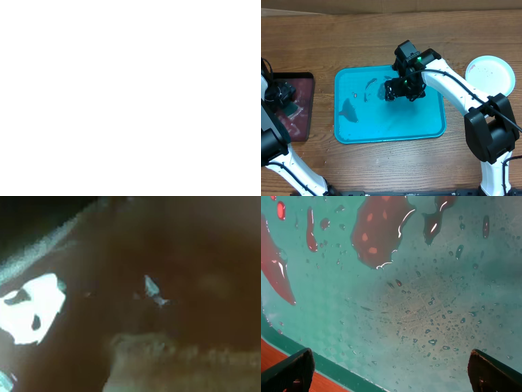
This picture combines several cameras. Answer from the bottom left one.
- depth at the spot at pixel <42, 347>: 3.8in
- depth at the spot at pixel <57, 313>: 3.6in
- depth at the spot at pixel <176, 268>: 3.2in
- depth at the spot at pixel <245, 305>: 3.1in
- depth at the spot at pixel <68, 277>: 3.5in
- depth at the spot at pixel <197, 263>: 3.1in
